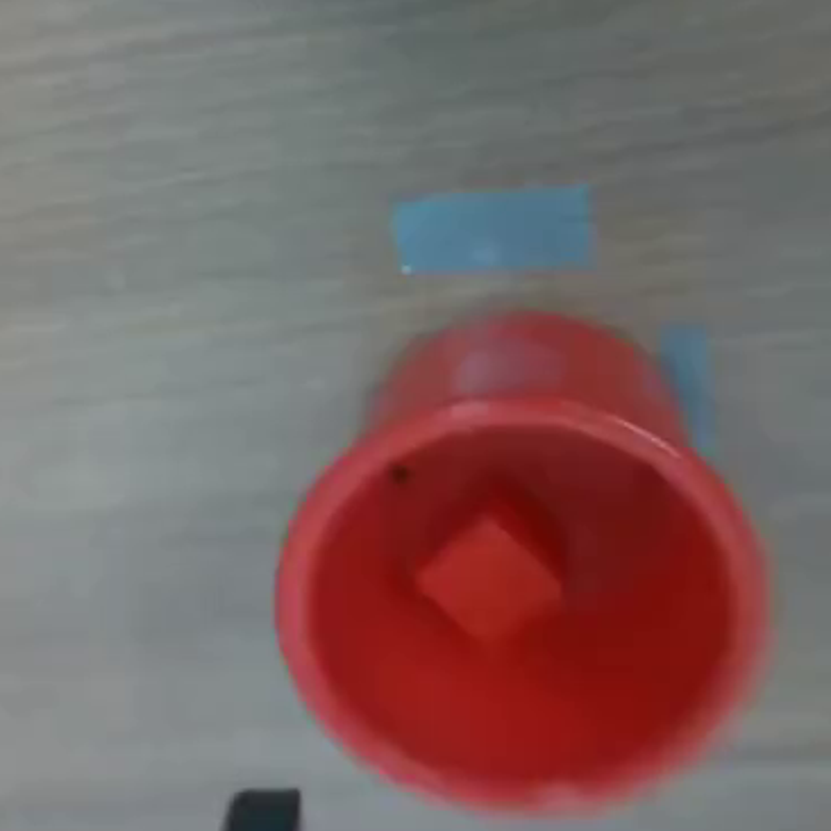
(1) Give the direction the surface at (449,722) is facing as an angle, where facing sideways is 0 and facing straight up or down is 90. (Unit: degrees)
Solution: 4°
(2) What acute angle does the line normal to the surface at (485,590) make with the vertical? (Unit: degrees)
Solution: 4°
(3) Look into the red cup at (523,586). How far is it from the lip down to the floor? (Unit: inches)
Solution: 2.6in
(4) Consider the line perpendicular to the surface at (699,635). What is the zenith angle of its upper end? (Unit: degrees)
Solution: 86°
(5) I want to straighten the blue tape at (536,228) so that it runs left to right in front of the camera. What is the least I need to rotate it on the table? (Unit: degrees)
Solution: 4°
